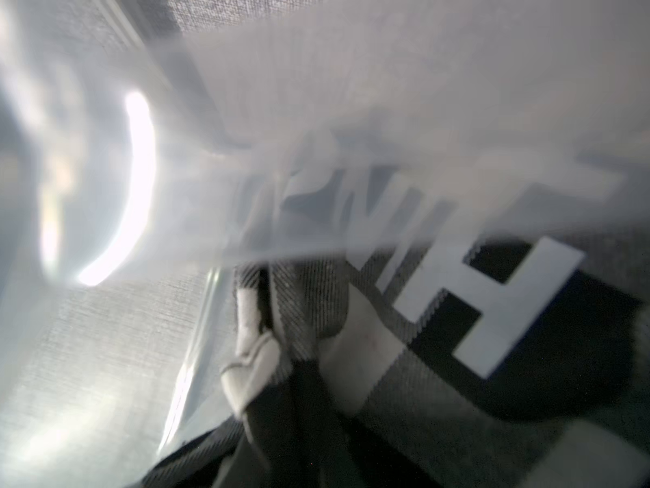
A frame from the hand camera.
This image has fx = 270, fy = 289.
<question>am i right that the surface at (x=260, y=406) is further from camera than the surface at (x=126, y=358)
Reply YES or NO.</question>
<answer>NO</answer>
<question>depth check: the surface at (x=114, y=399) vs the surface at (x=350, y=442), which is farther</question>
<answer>The surface at (x=114, y=399) lies farther out.</answer>
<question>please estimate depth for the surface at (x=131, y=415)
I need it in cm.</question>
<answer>The camera is 67.2 centimetres from the surface at (x=131, y=415).</answer>
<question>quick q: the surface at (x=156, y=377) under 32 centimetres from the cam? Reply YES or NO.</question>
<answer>NO</answer>
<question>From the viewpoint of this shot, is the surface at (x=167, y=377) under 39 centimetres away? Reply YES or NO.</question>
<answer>NO</answer>
